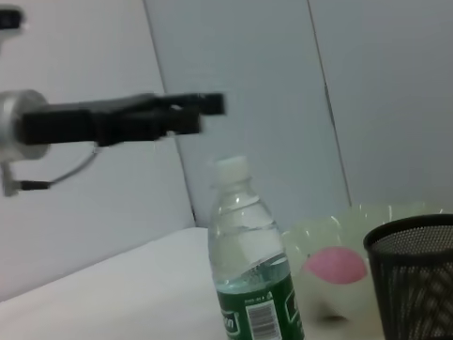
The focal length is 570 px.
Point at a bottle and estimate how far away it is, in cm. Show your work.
Position in the image: (249, 274)
Edge pixels: (212, 272), (286, 256)
Size in the image = √((286 − 212)² + (272 − 256)²) = 76 px
Real size ≈ 5.7 cm
Depth = focal length × real size / size in the image = 570 × 5.7 / 76 = 42.8 cm
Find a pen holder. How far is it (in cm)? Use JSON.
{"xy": [431, 288], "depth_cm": 35.8}
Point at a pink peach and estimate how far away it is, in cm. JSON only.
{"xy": [336, 265], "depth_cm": 51.4}
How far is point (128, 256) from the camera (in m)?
0.91
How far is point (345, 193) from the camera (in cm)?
71.0
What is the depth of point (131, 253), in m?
0.94
